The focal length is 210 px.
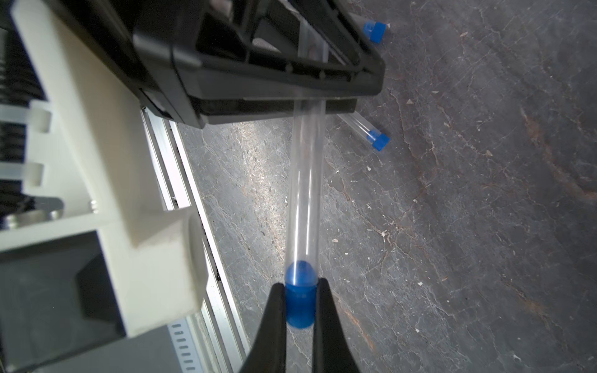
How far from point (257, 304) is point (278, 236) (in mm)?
96

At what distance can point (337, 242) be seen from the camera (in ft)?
0.824

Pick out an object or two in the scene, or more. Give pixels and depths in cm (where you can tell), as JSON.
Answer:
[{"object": "tabletop", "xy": [452, 225], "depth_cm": 22.1}, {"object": "blue stopper", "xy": [300, 306], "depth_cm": 8.5}, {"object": "test tube", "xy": [304, 194]}]

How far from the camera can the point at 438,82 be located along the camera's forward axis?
21.2cm

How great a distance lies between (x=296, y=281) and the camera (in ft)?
0.284

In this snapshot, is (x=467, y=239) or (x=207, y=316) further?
(x=207, y=316)

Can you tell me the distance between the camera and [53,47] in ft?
0.166

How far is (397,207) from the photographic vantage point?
0.232 m

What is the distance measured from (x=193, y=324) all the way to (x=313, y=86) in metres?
0.365

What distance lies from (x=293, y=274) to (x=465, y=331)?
0.262 metres

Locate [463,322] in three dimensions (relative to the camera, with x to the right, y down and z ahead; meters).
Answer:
(0.186, 0.144, 0.228)

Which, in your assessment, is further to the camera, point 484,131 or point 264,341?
point 484,131

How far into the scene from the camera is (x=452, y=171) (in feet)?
0.709

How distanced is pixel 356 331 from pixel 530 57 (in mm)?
320

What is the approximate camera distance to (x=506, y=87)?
19.9 cm

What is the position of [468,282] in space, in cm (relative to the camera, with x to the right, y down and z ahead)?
(18.7, 10.1, 22.3)

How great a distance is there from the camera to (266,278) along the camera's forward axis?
0.277 metres

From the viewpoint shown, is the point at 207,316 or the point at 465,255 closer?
the point at 465,255
